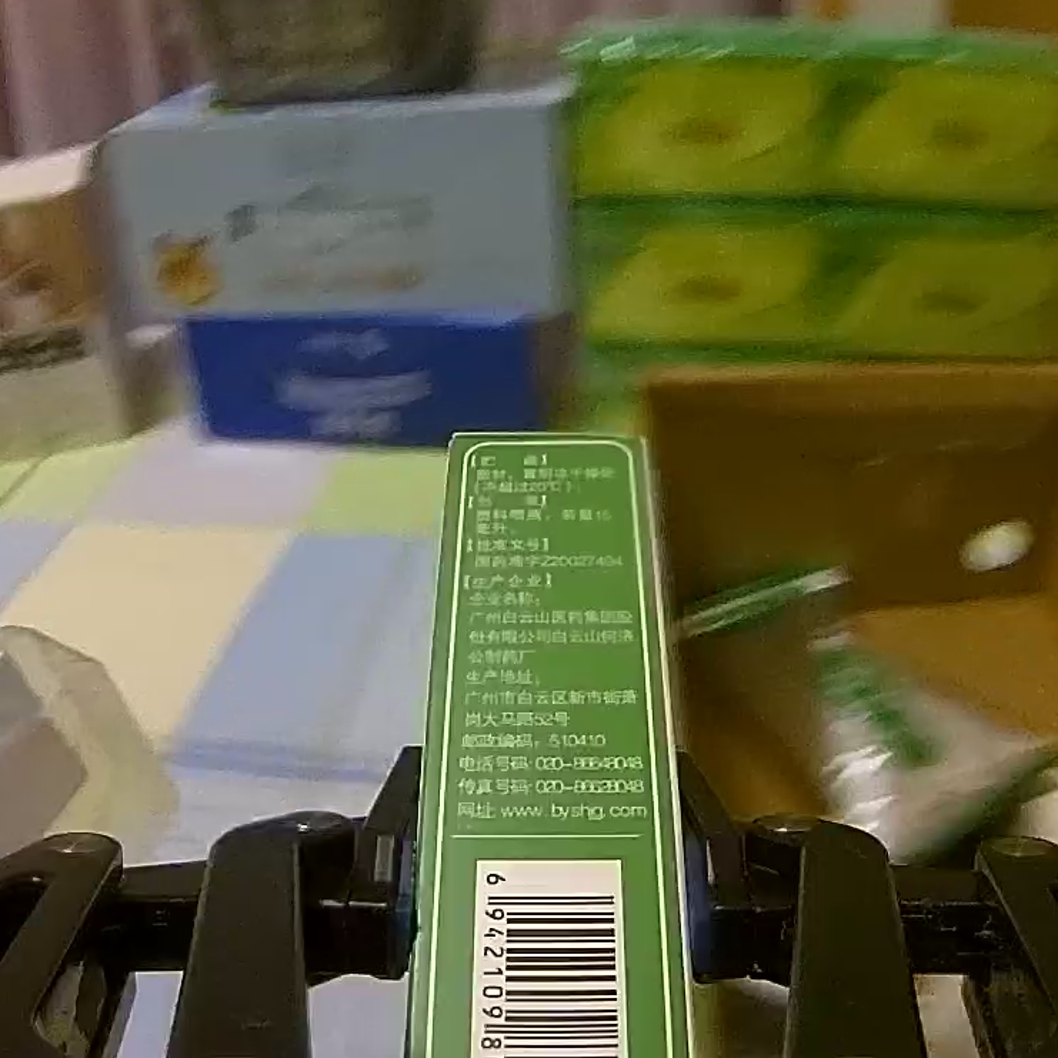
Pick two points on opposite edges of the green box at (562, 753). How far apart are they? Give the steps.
Physical size ≈ 2.7 cm
Edges: (424, 753), (674, 753)
Size in pixels = 674 - 424 = 250 px
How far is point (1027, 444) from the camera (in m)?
0.45
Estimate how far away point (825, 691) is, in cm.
38.9
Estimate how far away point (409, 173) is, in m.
0.56
